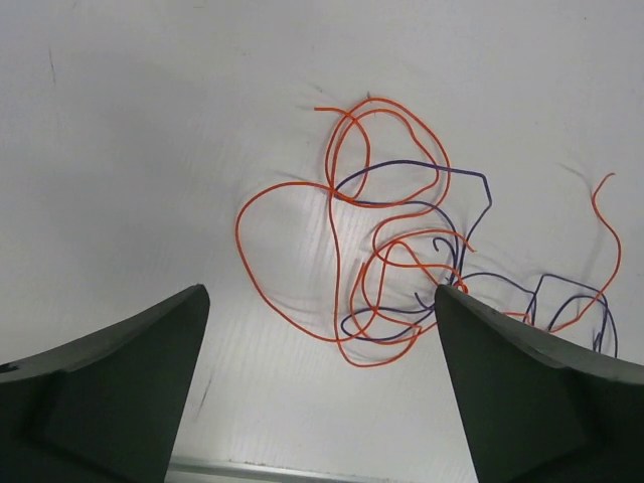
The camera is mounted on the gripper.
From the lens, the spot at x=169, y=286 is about twenty-five centimetres away.
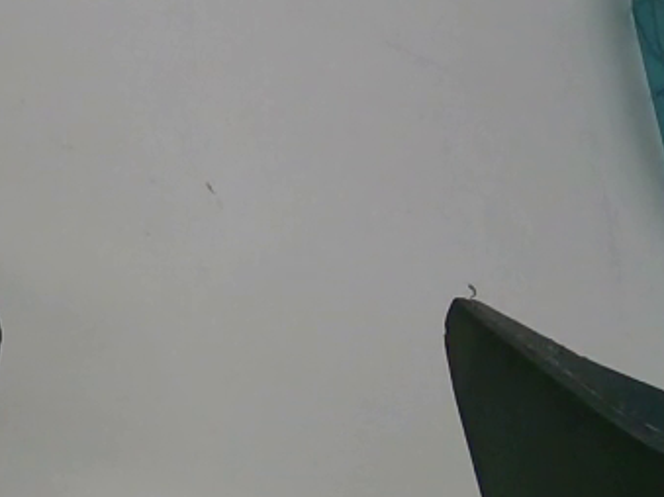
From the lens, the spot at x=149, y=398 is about thirty-six centimetres away.
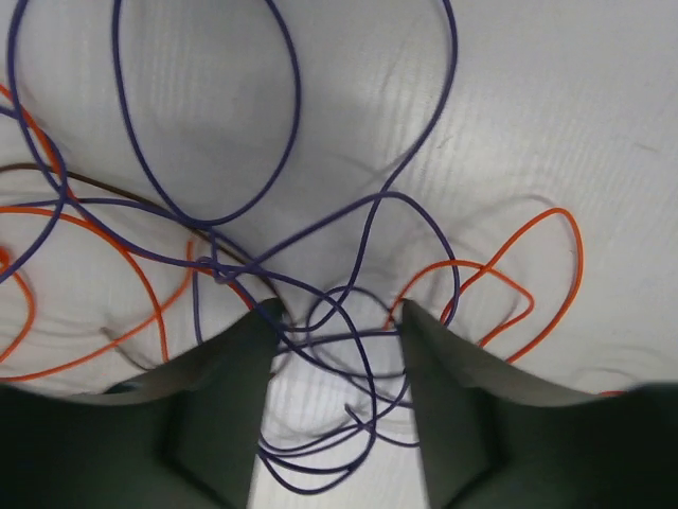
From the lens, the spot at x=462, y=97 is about fourteen centimetres away.
